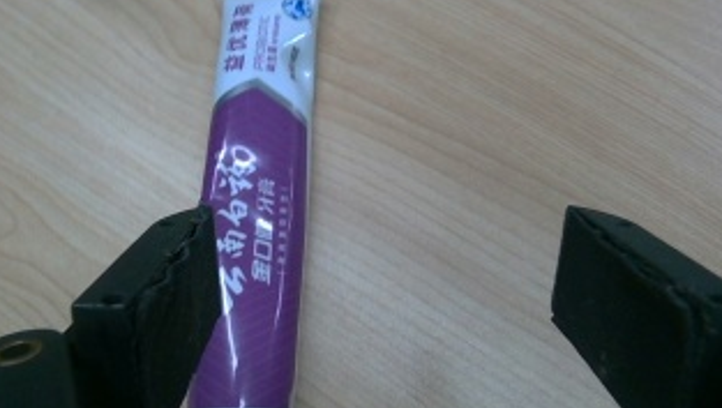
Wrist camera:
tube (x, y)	261,215
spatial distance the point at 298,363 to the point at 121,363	10.3cm
